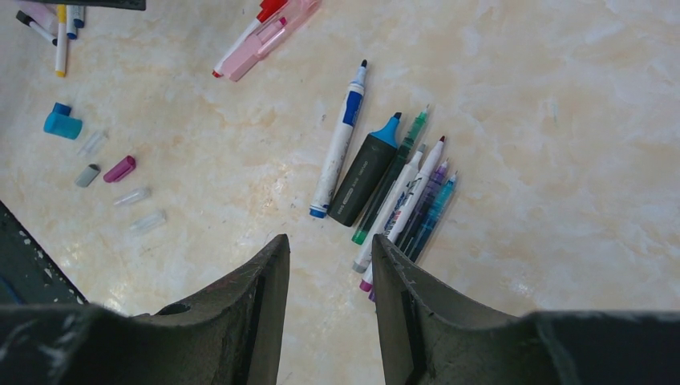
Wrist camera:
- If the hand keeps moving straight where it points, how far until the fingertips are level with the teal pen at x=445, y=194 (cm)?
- ~8.7 cm
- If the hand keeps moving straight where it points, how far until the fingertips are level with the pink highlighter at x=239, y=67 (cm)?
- ~23.2 cm
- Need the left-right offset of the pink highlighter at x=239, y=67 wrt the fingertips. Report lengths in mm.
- 94 mm left
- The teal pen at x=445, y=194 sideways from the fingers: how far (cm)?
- 8.3 cm right
